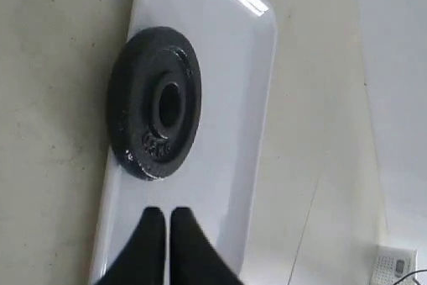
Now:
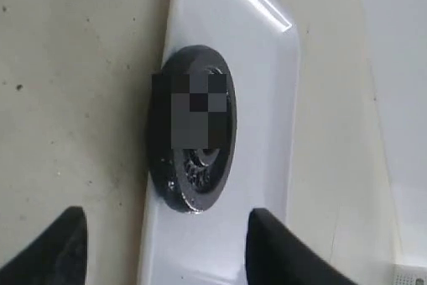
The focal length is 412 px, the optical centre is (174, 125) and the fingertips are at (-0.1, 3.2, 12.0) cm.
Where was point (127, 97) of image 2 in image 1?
[91, 72]
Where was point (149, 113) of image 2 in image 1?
[109, 87]
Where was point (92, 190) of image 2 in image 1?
[55, 154]
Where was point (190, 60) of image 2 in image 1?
[150, 39]
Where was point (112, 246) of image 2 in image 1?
[73, 205]
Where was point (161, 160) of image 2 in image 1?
[120, 130]
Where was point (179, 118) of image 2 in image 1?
[136, 92]
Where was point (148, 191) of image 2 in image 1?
[109, 158]
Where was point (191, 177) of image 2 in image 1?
[150, 148]
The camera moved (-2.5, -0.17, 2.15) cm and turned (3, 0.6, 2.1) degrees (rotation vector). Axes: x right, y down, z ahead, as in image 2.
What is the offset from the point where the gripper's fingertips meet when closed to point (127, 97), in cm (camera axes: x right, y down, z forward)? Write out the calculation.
Match in image 1: (91, 72)
Lens distortion: small
Corrected for the turn = (91, 72) rotated by (-3, -0.6, -2.1) degrees = (85, 97)
Parallax in x = 85 - 127 = -42 px
Pixels from centre = 85 - 174 = -89 px
Depth = (focal length · move right - pixels from centre · move ahead) / parallax = (412 · (-2.5) - (-89) · 2.15) / (-42) = (-1030 - (-191.35)) / (-42) = -838.65 / (-42) = 20.0 cm
Right of the camera = (x - centre x) · depth / focal length = (127 - 174) · 20.0 / 412 = -2.3 cm
Down from the camera = (y - centre y) · depth / focal length = (97 - 125) · 20.0 / 412 = -1.4 cm
Offset = (right, down, depth) - fingertips = (-2.3, -1.4, 20.0) - (-0.1, 3.2, 12.0) = (-2.2, -4.6, 8.0) cm
Between the fingers? no
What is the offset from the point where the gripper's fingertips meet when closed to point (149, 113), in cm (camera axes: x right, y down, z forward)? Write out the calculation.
Match in image 1: (109, 87)
Lens distortion: small
Corrected for the turn = (109, 87) rotated by (-3, -0.6, -2.1) degrees = (104, 111)
Parallax in x = 104 - 149 = -45 px
Pixels from centre = 104 - 174 = -70 px
Depth = (focal length · move right - pixels from centre · move ahead) / parallax = (412 · (-2.5) - (-70) · 2.15) / (-45) = (-1030 - (-150.5)) / (-45) = -879.5 / (-45) = 19.5 cm
Right of the camera = (x - centre x) · depth / focal length = (149 - 174) · 19.5 / 412 = -1.2 cm
Down from the camera = (y - centre y) · depth / focal length = (113 - 125) · 19.5 / 412 = -0.6 cm
Offset = (right, down, depth) - fingertips = (-1.2, -0.6, 19.5) - (-0.1, 3.2, 12.0) = (-1.1, -3.8, 7.5) cm
Between the fingers? no
